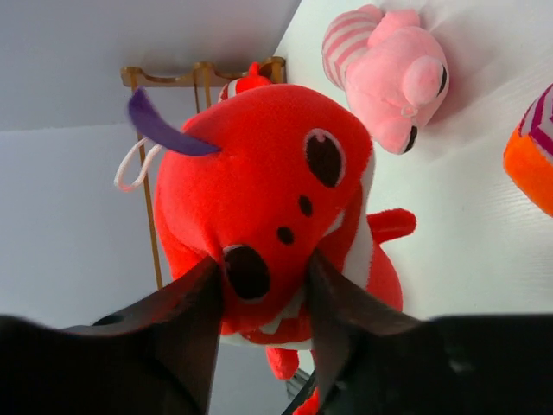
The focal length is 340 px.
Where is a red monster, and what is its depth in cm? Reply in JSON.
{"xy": [265, 176], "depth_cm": 12.0}
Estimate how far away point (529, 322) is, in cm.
3.3
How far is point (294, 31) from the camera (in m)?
0.63
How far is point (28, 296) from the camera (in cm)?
76.5
